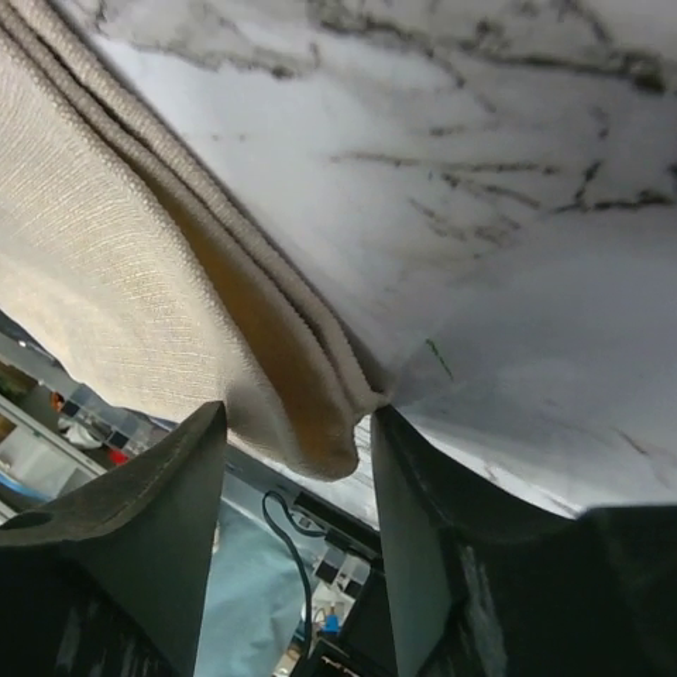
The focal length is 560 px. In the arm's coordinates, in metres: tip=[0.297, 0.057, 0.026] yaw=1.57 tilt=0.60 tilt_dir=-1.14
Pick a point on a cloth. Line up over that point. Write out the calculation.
Cloth: pixel (100, 236)
Spot straight below the gripper: (297, 414)
Gap right in the picture ≈ -0.056 m
Gap up in the picture ≈ 0.036 m
Picture right, in the arm's axes = (cos(yaw), sin(yaw)) = (cos(1.57), sin(1.57)) = (0.001, 1.000)
Picture up, in the arm's axes = (-sin(yaw), cos(yaw)) = (-1.000, 0.001)
Move = gap right × picture right + gap up × picture up = -0.056 × (0.001, 1.000) + 0.036 × (-1.000, 0.001) = (-0.036, -0.056) m
Goal = tip + move = (0.297, 0.057) + (-0.036, -0.056) = (0.261, 0.001) m
Distance to move = √((-0.036)² + (-0.056)²) = 0.067 m
Lined up to begin with (within 0.02 m)? 0.067 ≥ 0.02, so no
